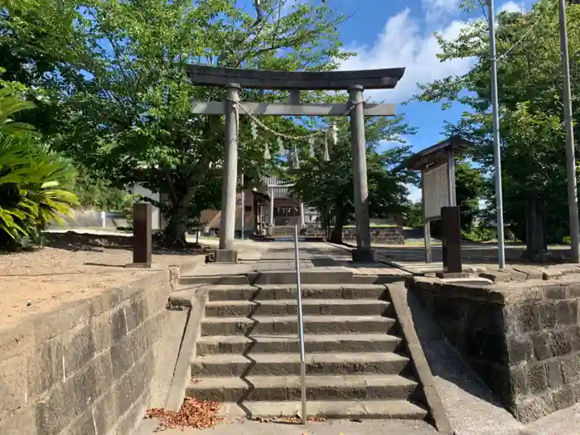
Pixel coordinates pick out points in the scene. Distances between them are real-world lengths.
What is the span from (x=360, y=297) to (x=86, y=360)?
334cm

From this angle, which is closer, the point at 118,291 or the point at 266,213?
the point at 118,291

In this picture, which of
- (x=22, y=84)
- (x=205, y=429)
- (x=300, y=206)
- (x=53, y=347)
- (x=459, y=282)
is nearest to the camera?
(x=53, y=347)

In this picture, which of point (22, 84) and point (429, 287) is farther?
point (22, 84)

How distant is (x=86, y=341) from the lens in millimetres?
3070

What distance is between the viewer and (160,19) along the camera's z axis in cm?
968

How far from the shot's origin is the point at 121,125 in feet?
32.2

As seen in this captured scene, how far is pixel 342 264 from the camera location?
750cm

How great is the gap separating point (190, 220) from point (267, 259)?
286 inches

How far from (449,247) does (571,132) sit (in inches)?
203

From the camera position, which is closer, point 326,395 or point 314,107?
point 326,395

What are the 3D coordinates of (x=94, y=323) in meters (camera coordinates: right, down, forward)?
(-1.44, 0.78, 3.23)

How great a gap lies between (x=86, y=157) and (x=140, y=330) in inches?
280

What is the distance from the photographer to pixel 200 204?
44.9ft

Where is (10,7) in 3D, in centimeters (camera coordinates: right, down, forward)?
(-413, -311, 647)

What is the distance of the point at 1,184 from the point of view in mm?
6734

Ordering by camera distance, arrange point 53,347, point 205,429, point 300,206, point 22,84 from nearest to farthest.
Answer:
point 53,347
point 205,429
point 22,84
point 300,206

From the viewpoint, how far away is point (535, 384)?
14.6ft

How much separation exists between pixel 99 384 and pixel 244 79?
6.60 meters

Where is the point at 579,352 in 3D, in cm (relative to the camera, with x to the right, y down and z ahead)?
(335, 156, 506)

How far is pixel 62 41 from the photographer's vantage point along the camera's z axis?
934 cm

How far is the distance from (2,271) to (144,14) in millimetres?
6691

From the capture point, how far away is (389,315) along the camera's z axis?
520 centimetres
